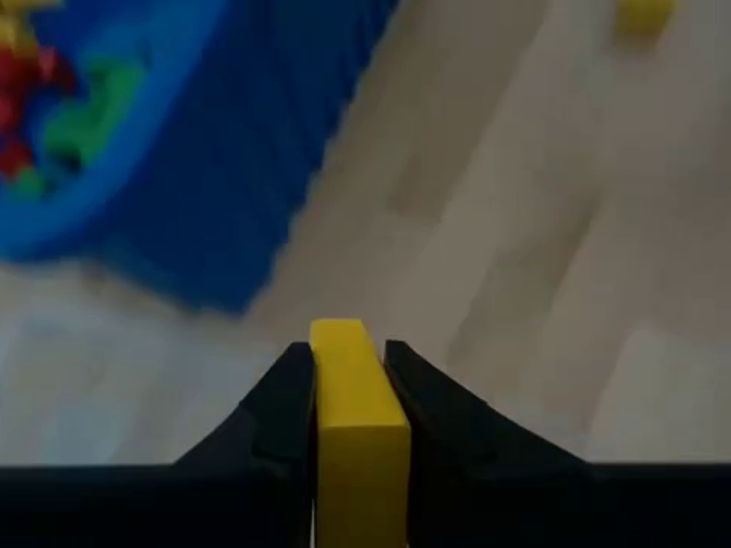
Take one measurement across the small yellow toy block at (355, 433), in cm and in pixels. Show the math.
Real size ≈ 1.4 cm
Edges: (317, 434), (410, 433)
Size in pixels = sqrt((410 - 317)^2 + (434 - 433)^2) = 93 px
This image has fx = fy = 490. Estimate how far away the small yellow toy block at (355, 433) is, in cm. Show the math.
Depth = focal length * real size / size in pixels = 490 * 1.4 / 93 = 7.4 cm
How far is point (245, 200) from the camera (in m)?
0.281
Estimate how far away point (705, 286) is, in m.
0.288
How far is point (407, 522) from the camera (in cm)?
7.8
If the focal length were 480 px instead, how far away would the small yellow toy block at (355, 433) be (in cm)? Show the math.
Depth = focal length * real size / size in pixels = 480 * 1.4 / 93 = 7.2 cm
